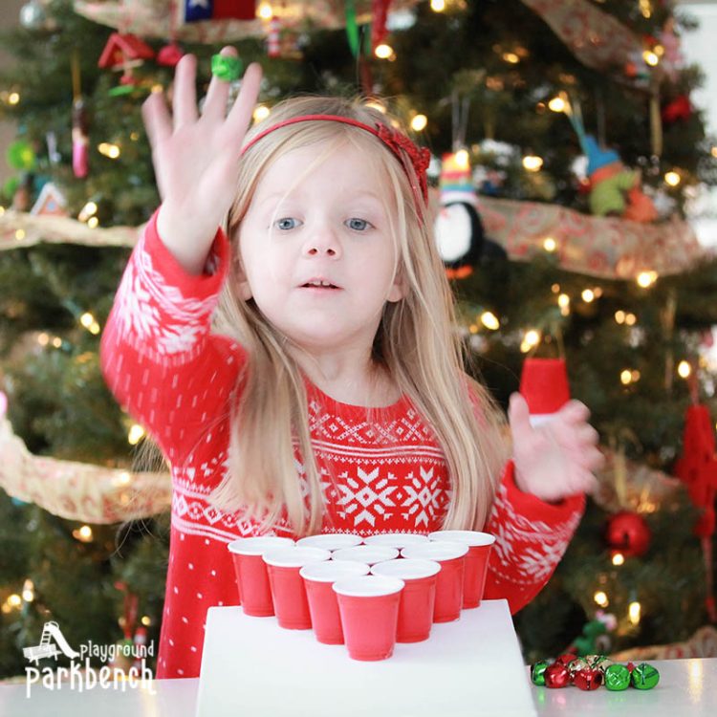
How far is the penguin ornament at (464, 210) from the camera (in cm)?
197.7
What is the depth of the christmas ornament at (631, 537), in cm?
219.9
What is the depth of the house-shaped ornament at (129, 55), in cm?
212.3
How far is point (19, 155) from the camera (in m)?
2.348
